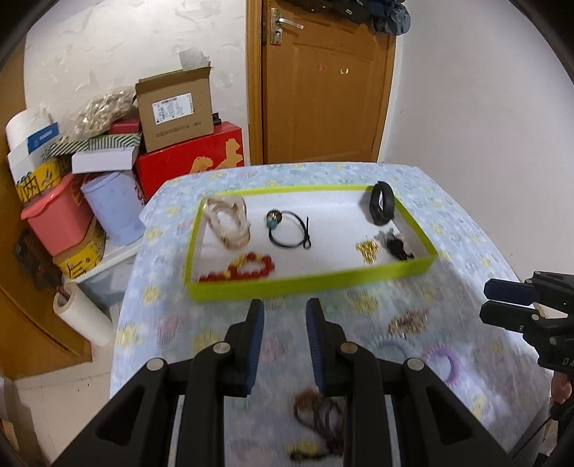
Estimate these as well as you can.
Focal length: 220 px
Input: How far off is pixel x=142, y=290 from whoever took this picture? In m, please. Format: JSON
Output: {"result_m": 0.208}
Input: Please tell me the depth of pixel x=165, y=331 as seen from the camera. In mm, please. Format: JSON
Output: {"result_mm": 176}
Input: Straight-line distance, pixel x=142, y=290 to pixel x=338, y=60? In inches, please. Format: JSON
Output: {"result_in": 46.5}
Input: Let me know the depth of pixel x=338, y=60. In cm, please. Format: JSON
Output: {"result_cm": 82.7}
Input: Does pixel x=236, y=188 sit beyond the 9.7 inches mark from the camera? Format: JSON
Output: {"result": true}
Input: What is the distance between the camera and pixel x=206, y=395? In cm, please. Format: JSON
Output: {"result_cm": 5.0}
